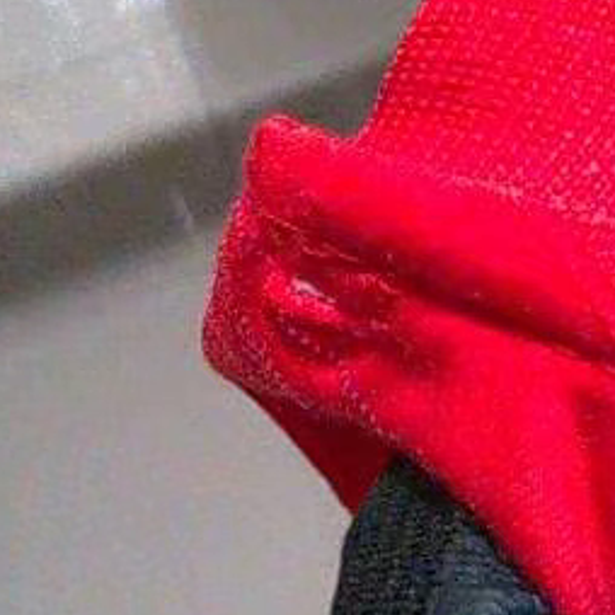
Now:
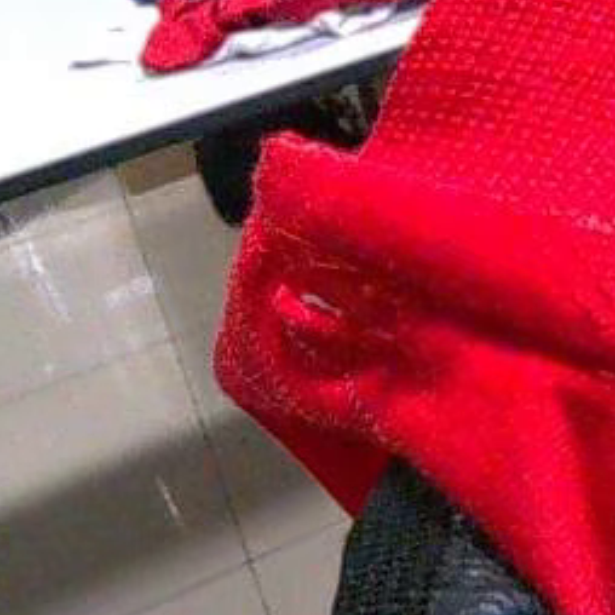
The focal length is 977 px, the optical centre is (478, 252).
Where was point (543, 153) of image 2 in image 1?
moved
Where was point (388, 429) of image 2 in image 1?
on the gripper
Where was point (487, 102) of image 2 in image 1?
moved
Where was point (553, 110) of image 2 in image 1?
moved
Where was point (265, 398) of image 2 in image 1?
on the gripper
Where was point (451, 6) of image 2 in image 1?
on the gripper
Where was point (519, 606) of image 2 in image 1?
on the gripper
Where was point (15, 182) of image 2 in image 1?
out of view
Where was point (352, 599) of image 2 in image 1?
on the gripper
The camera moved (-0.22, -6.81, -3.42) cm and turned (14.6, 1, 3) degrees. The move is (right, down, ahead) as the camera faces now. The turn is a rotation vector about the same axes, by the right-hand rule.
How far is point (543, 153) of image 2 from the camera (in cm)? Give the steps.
Same point in image 1: it moved, so can't triangulate
Estimated depth ≈ 7.1 cm
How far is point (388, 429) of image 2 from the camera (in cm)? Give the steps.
Same point in image 1: it moves with the camera, so can't triangulate
Estimated depth ≈ 7.2 cm
